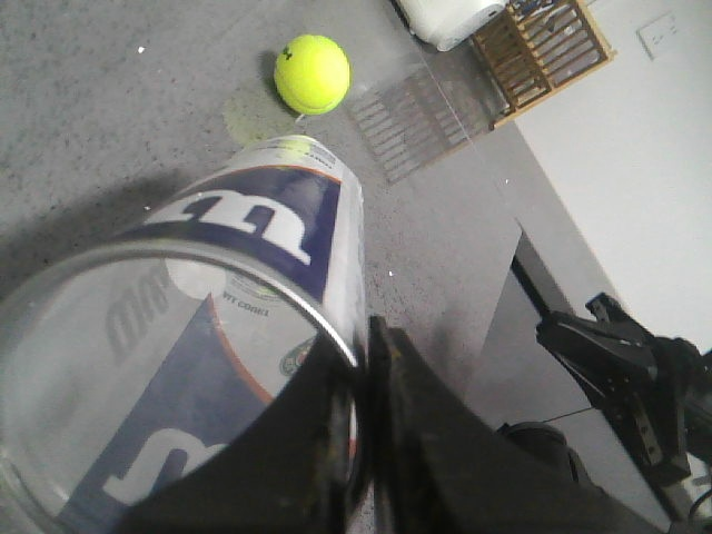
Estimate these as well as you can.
Between pixel (156, 300) and pixel (626, 432), the lens is nearest to pixel (156, 300).
The camera's distance to pixel (12, 101) comes out to 26cm.
The estimated depth of pixel (132, 387) from the camera is 14cm.
Given pixel (83, 433) and pixel (540, 87), the farther one from the lens is pixel (540, 87).
The distance from pixel (540, 87) to pixel (132, 387) is 116cm.
The camera depth at pixel (128, 122) is 32cm.
